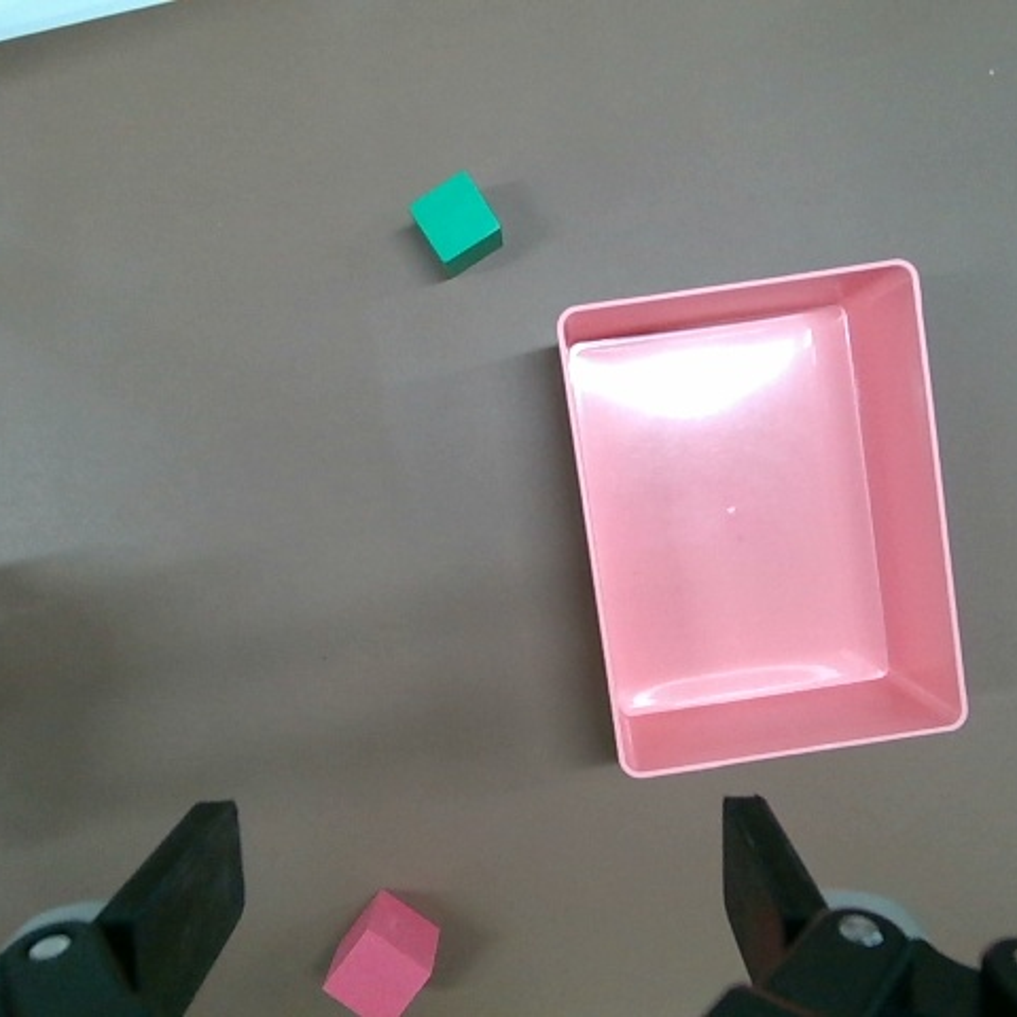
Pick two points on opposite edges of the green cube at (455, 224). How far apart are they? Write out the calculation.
True size ≈ 5.0 cm
Endpoints: (429, 241), (488, 204)
Size in pixels = √((488 - 429)² + (241 - 204)²) = 70 px
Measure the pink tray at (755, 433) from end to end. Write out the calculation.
True size ≈ 32.7 cm
Endpoints: (735, 285), (802, 751)
Size in pixels = √((802 - 735)² + (751 - 285)²) = 471 px
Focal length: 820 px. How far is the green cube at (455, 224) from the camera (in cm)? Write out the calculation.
Depth = focal length × true size / size in pixels = 820 × 5.0 / 70 = 58.6 cm
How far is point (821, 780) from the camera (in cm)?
66.6
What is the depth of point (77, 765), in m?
0.664
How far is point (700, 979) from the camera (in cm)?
67.9
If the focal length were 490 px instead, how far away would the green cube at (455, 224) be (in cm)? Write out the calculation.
Depth = focal length × true size / size in pixels = 490 × 5.0 / 70 = 35.0 cm
